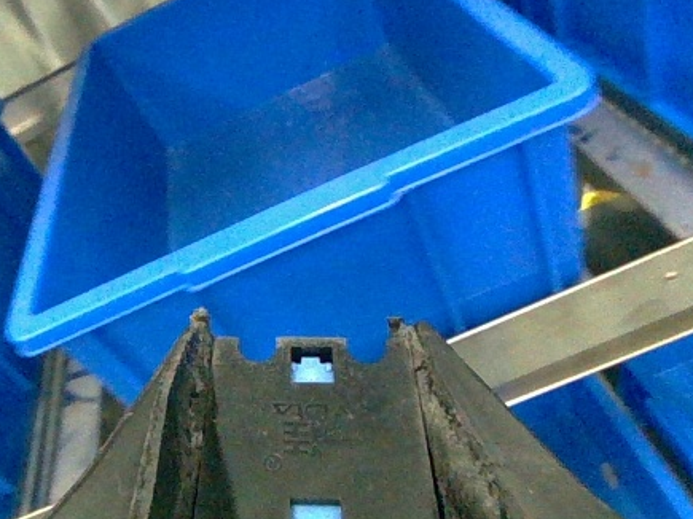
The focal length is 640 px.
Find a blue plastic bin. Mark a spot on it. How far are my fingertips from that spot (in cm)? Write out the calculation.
Where the fingertips would meet: at (306, 345), depth: about 10.0 cm
Blue plastic bin: at (316, 145), depth: about 66.1 cm
Forward = object depth - fingertip depth = 66.1 - 10.0 = 56.1 cm
Right of the fingertips: about 5.4 cm
Down from the fingertips: about -8.3 cm
Distance = sqrt(forward^2 + right^2 + down^2) = sqrt(56.1^2 + 5.4^2 + (-8.3)^2) = 57.0 cm
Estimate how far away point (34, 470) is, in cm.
48.2
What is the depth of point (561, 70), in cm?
31.4
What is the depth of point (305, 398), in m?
0.085
